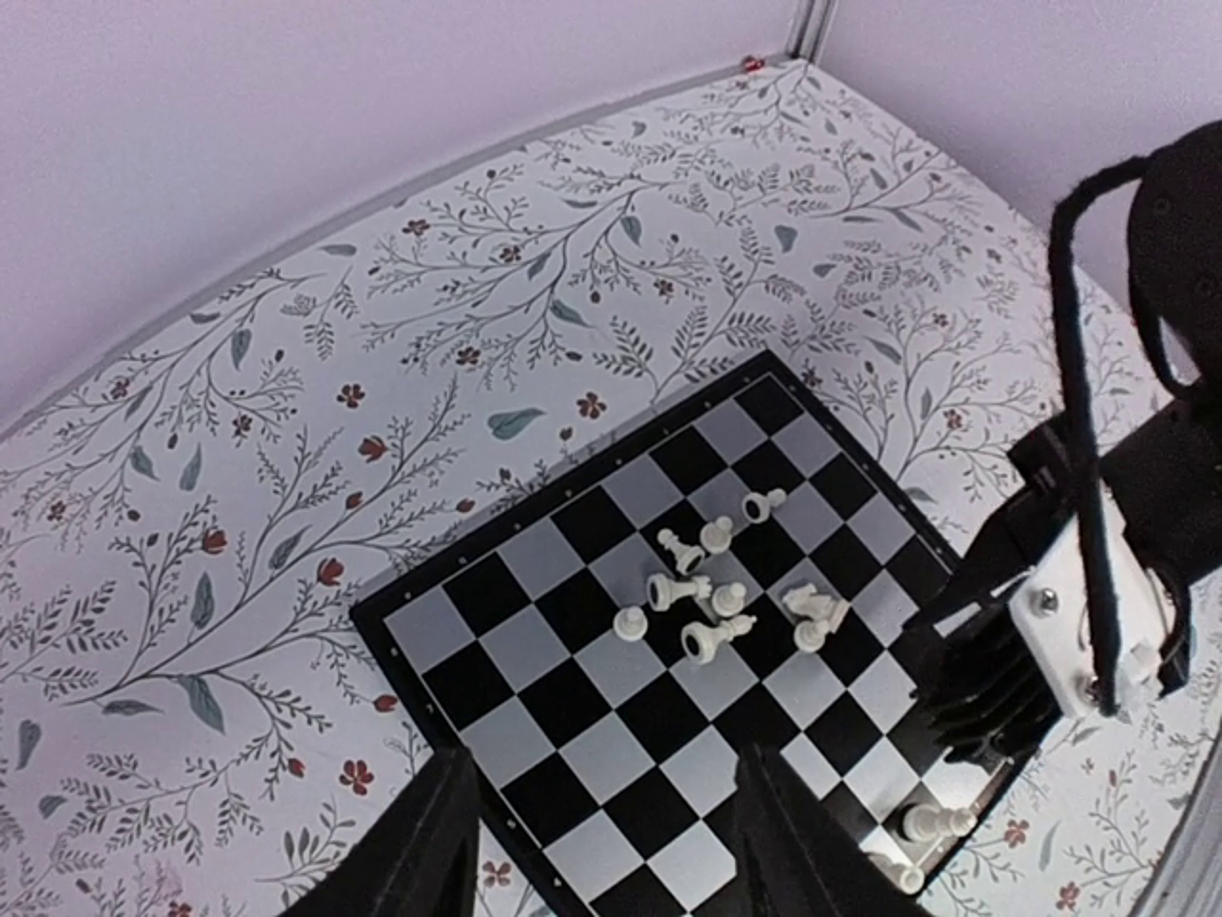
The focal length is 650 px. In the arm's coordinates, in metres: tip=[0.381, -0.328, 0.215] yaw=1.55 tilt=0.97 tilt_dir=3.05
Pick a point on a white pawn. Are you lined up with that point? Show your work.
White pawn: at (927, 822)
Spot straight below the gripper: (563, 784)
Gap right in the picture ~ 0.170 m
Gap up in the picture ~ -0.030 m
Picture right, in the arm's axes = (cos(yaw), sin(yaw)) = (cos(1.55), sin(1.55)) = (0.021, 1.000)
Picture up, in the arm's axes = (-sin(yaw), cos(yaw)) = (-1.000, 0.021)
Move = gap right * picture right + gap up * picture up = 0.170 * (0.021, 1.000) + (-0.030) * (-1.000, 0.021) = (0.034, 0.169) m
Target = tip + move = (0.381, -0.328) + (0.034, 0.169) = (0.415, -0.159) m
Distance to move = sqrt(0.034**2 + 0.169**2) = 0.172 m
Lined up (within 0.02 m)? 0.172 >= 0.02, so no
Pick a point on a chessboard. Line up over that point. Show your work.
Chessboard: at (604, 740)
Spot straight below the gripper: (563, 784)
Gap right in the picture ~ 0.018 m
Gap up in the picture ~ 0.020 m
Picture right, in the arm's axes = (cos(yaw), sin(yaw)) = (cos(1.55), sin(1.55)) = (0.021, 1.000)
Picture up, in the arm's axes = (-sin(yaw), cos(yaw)) = (-1.000, 0.021)
Move = gap right * picture right + gap up * picture up = 0.018 * (0.021, 1.000) + 0.020 * (-1.000, 0.021) = (-0.020, 0.018) m
Target = tip + move = (0.381, -0.328) + (-0.020, 0.018) = (0.361, -0.310) m
Distance to move = sqrt((-0.020)**2 + 0.018**2) = 0.027 m
Lined up to begin with (within 0.02 m)? 0.027 >= 0.02, so no
